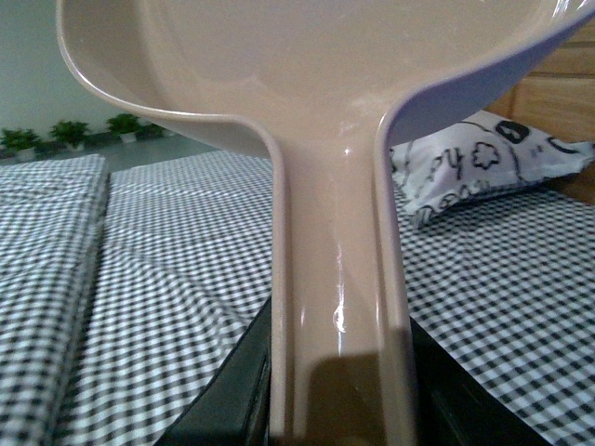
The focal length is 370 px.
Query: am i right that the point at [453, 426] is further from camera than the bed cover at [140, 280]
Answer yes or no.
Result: no
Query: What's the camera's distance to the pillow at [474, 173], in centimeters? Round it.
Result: Maybe 76 cm.
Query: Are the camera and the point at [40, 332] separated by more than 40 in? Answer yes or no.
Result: no
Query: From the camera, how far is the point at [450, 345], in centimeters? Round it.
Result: Around 50 cm.
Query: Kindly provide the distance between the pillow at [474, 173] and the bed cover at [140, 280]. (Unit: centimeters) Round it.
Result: Roughly 69 cm.
